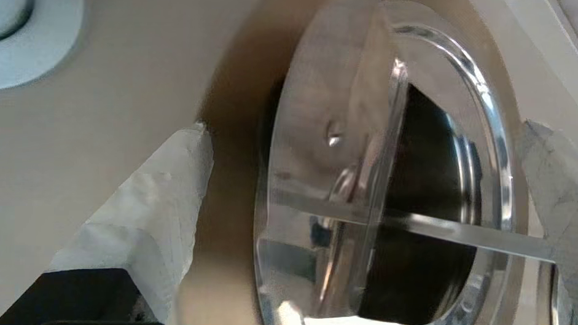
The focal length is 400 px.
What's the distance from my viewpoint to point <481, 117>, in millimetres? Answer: That's 281 mm.
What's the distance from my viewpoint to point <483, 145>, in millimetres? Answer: That's 282 mm.
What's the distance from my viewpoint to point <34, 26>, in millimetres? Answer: That's 130 mm.
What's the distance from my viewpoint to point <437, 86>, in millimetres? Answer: That's 252 mm.
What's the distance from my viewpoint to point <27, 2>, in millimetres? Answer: That's 131 mm.
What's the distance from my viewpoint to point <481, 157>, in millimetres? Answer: That's 281 mm.
